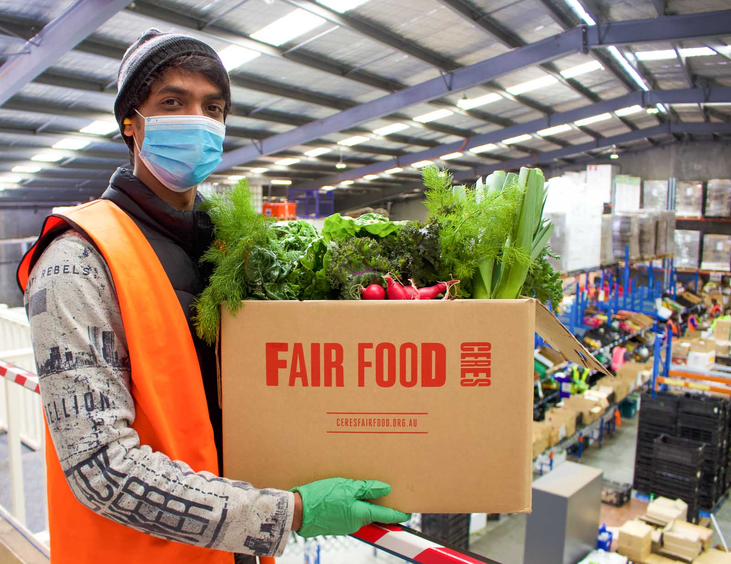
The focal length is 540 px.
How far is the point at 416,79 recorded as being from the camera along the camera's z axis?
27.4 ft

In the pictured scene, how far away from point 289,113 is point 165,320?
8.73 meters

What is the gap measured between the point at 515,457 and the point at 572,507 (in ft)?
9.55

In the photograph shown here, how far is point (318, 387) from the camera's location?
42.9 inches

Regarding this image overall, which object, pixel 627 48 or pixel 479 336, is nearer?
pixel 479 336

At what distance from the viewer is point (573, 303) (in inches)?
292

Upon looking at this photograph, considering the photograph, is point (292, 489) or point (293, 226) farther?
point (293, 226)

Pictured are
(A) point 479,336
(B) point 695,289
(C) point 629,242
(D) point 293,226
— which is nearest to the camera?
(A) point 479,336

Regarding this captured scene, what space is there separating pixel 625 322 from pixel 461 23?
511 cm

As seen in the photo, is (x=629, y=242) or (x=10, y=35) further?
(x=629, y=242)

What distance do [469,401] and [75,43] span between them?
5.34 m

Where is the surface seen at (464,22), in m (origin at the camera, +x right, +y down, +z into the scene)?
(1.17, -3.06, 6.31)

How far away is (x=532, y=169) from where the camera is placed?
1190mm

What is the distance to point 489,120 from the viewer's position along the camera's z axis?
11797 mm

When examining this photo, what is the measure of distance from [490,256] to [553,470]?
10.8 ft

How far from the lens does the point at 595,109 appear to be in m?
11.4

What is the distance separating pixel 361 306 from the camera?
1063 millimetres

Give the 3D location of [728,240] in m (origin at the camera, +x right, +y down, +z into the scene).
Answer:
(9.51, -1.08, 14.04)

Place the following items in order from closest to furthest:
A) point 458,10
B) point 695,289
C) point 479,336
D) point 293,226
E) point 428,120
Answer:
point 479,336 < point 293,226 < point 458,10 < point 428,120 < point 695,289

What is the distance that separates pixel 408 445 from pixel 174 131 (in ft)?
2.81

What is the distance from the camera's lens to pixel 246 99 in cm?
804

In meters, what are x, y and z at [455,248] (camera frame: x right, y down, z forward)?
(0.19, -0.07, 1.15)

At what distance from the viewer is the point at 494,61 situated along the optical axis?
7.57 m
